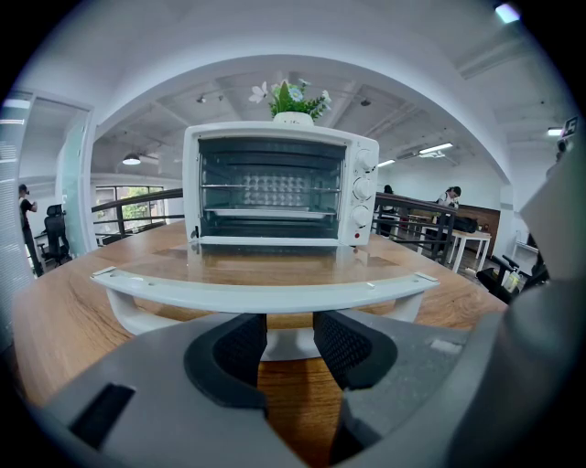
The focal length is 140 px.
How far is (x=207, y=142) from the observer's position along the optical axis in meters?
0.23

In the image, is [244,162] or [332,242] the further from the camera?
[244,162]

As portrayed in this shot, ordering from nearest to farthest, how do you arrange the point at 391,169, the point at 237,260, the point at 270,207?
the point at 237,260
the point at 270,207
the point at 391,169

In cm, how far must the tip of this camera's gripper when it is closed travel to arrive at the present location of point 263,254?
11.5

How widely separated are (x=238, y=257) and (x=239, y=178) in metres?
0.36

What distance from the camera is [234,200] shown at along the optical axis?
1.547ft

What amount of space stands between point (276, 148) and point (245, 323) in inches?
12.96

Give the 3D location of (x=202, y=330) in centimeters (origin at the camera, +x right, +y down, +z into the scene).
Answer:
(-5.1, 5.5, 6.1)

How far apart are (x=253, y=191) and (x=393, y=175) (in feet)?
22.03

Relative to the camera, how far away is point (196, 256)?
0.18 metres

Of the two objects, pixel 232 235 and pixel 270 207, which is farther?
pixel 270 207

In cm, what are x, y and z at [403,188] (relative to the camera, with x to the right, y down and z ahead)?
(451.6, -183.4, 457.8)

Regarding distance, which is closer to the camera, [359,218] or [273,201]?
[359,218]

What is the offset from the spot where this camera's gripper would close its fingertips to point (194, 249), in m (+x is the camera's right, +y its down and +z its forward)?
(-0.175, -0.025, 0.097)

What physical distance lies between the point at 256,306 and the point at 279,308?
16 millimetres

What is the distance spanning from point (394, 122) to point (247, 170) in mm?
4763

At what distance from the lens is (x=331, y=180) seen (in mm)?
342

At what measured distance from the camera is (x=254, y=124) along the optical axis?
21.8 centimetres

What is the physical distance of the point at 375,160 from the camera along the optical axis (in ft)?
0.83

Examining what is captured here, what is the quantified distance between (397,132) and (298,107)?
5.08 metres

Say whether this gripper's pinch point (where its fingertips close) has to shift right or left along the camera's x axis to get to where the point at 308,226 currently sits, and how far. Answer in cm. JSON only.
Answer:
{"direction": "right", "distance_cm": 3.0}

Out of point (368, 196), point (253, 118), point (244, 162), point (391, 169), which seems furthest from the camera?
point (391, 169)

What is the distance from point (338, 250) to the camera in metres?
0.25

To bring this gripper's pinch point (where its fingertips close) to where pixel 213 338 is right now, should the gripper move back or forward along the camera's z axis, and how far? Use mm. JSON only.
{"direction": "back", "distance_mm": 53}

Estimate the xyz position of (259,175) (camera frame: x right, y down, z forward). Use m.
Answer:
(-0.114, -0.202, 0.454)

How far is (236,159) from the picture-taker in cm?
34.4

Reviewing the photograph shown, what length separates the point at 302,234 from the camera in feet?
1.00
